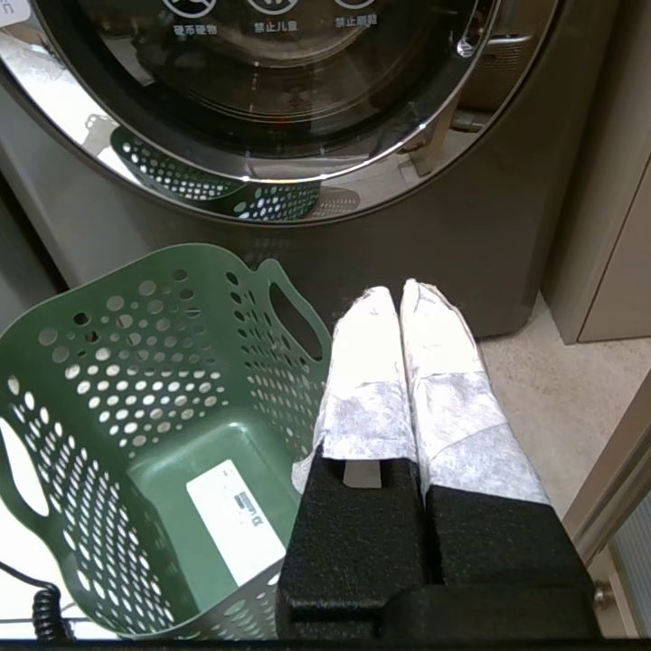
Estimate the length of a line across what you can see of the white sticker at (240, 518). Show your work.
Physical size ≈ 6.8 cm
Endpoints: (211, 536), (259, 508)
Size in the image = √((259 - 211)² + (536 - 508)²) = 56 px
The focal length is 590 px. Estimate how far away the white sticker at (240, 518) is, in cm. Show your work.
Distance = focal length · physical size / size in the image = 590 · 6.8 / 56 = 71.6 cm
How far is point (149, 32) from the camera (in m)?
0.51
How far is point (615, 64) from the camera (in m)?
0.61
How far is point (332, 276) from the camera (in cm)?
75.4
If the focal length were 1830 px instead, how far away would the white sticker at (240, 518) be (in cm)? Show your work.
Distance = focal length · physical size / size in the image = 1830 · 6.8 / 56 = 222.2 cm
